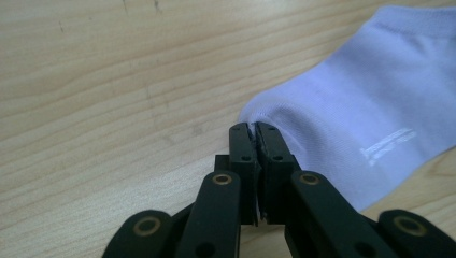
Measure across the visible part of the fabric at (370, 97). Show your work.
Actual span ~ 7.8 cm
Endpoints: (338, 51), (418, 165)
Span in the image = sqrt((418 - 338)**2 + (165 - 51)**2) = 139 px
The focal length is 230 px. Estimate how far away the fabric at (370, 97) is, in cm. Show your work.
Depth = focal length * actual span / span in the image = 230 * 7.8 / 139 = 12.9 cm
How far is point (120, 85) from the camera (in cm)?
13.8
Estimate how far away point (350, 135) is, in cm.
11.3
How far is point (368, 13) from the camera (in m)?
0.174
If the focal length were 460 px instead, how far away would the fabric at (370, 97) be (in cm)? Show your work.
Depth = focal length * actual span / span in the image = 460 * 7.8 / 139 = 25.8 cm
